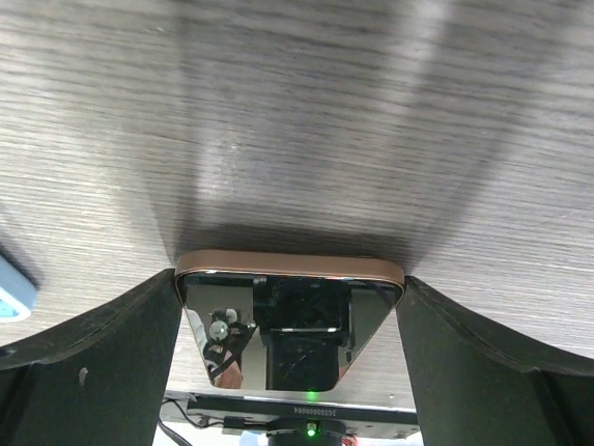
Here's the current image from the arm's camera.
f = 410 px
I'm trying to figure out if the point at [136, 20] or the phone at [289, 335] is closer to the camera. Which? point at [136, 20]
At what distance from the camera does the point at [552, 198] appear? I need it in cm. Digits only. 11.4
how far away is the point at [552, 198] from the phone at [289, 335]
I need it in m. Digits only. 0.096
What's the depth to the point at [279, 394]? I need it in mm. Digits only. 317
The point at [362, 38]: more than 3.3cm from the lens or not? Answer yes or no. Yes
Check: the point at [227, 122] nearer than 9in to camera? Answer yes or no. Yes
